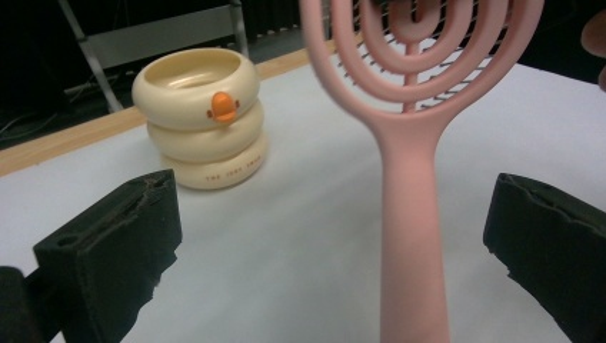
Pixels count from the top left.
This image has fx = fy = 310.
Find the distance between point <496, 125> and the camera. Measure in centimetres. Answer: 34.7
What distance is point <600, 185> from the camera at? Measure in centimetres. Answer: 27.5
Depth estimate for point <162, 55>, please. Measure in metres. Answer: 1.550
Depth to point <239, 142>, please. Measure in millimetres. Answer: 260
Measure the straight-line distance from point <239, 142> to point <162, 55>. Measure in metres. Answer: 1.552
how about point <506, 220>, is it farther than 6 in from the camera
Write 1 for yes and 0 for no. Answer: 0
